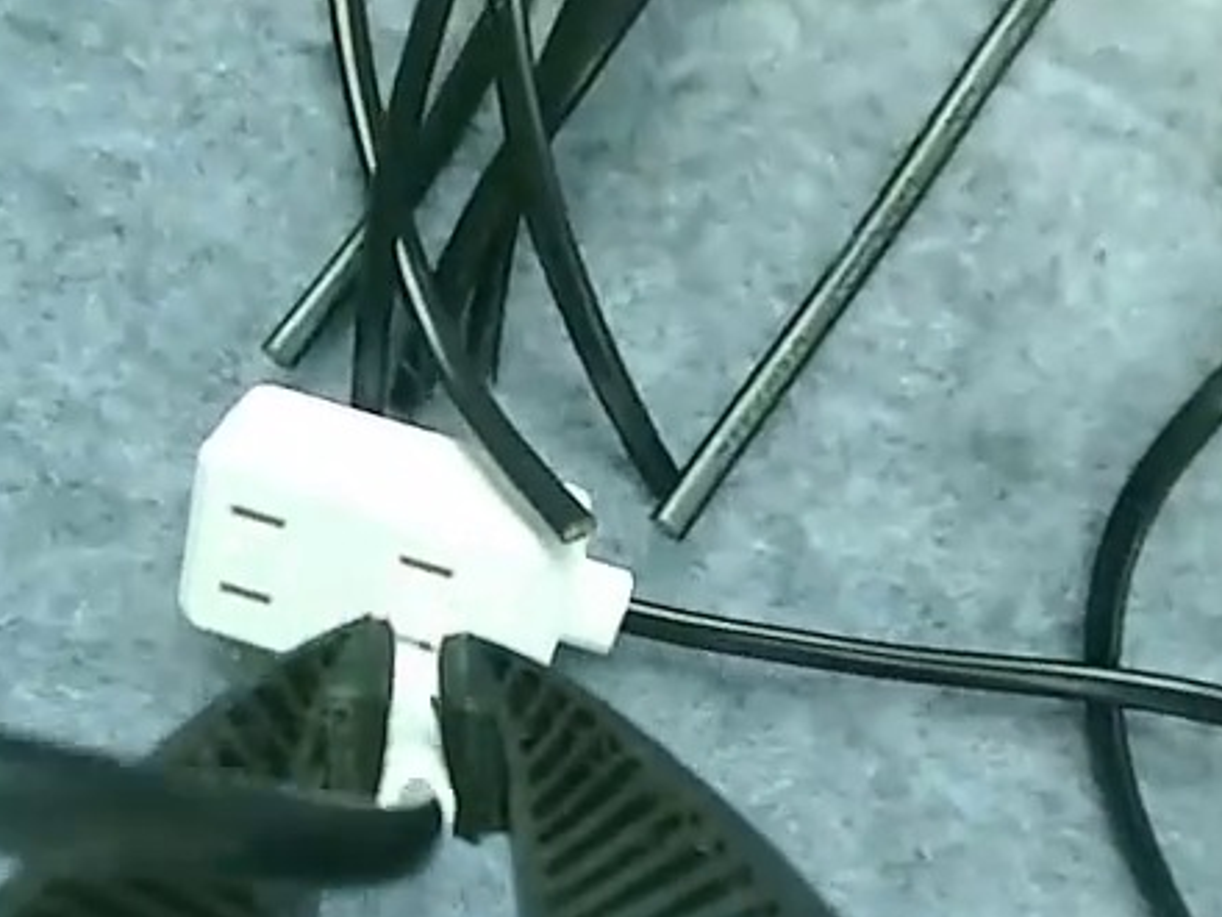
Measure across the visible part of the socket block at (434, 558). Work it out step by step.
True span ≈ 5.6 cm
Opposite edges: (190, 497), (627, 607)
Apparent span = √((627 - 190)² + (607 - 497)²) = 451 px
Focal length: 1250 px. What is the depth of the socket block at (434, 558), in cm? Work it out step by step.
Distance from the camera = focal length · true span / apparent span = 1250 · 5.6 / 451 = 15.5 cm
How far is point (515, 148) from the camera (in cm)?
15.3
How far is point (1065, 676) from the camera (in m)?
0.161
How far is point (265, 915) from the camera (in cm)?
8.9
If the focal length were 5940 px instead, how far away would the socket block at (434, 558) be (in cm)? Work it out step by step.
Distance from the camera = focal length · true span / apparent span = 5940 · 5.6 / 451 = 73.8 cm
